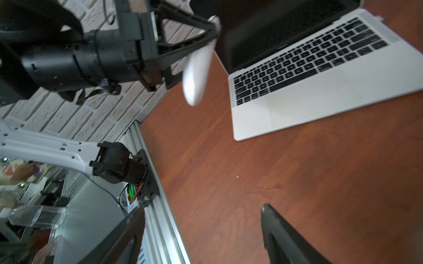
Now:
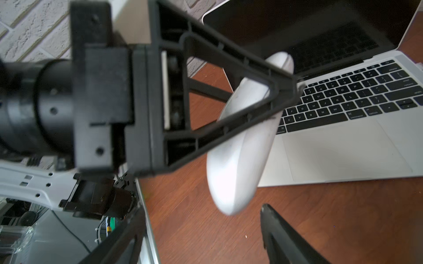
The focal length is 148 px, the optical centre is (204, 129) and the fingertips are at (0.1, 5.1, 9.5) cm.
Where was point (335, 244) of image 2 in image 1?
[305, 166]
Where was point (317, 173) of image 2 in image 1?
[291, 117]
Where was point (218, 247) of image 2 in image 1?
[216, 189]
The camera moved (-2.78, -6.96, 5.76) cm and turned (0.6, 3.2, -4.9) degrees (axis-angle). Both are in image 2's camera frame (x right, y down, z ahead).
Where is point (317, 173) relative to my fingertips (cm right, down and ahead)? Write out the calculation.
Same point in image 1: (291, 117)
Lens distortion: small, but non-square pixels can throw off triangulation
Estimated depth: about 24.3 cm
Right of the camera: about 18.6 cm
Down from the camera: about 6.6 cm
Offset = (right, down, depth) - fingertips = (18.6, 6.6, 24.3) - (0.1, 5.1, 9.5) = (18.5, 1.5, 14.8) cm
Is that point where the fingertips would close? no
